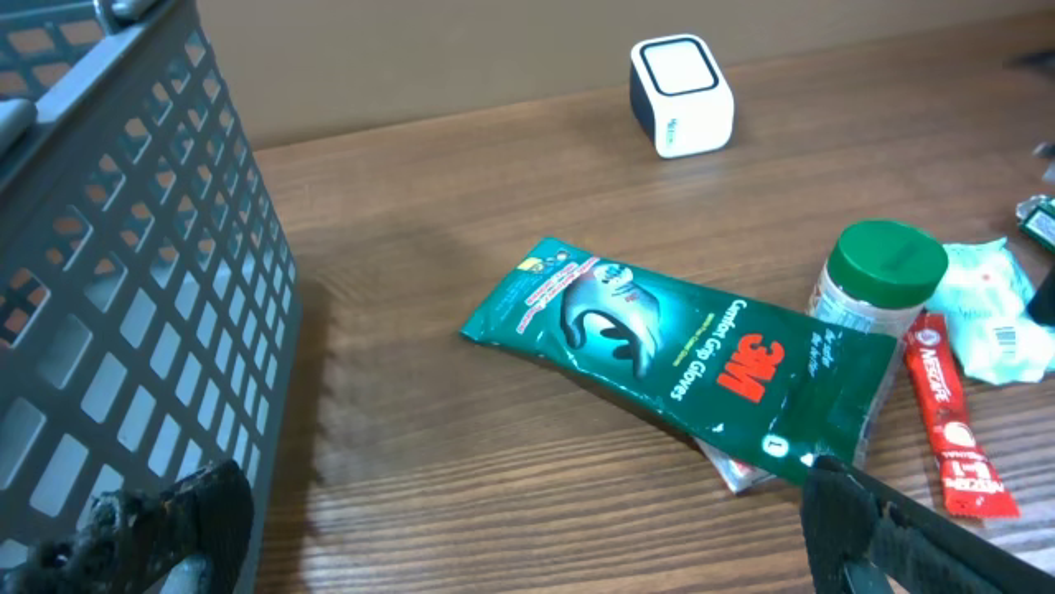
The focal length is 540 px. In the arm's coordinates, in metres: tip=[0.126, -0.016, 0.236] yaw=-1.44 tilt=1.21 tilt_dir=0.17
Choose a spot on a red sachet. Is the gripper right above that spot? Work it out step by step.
Red sachet: at (979, 497)
Spot straight below the gripper: below the image
Gap right in the image ≈ 0.245 m
Gap up in the image ≈ 0.091 m
Image right, in the arm's axes = (cos(yaw), sin(yaw)) = (cos(-1.44), sin(-1.44)) = (0.130, -0.991)
Image up, in the arm's axes = (-sin(yaw), cos(yaw)) = (0.991, 0.130)
Move = gap right × image right + gap up × image up = 0.245 × (0.130, -0.991) + 0.091 × (0.991, 0.130) = (0.122, -0.231) m
New position = tip + move = (0.126, -0.016) + (0.122, -0.231) = (0.248, -0.247) m
Length of the move = √(0.122² + (-0.231)²) = 0.261 m
Lined up (within 0.02 m)? 0.261 ≥ 0.02, so no
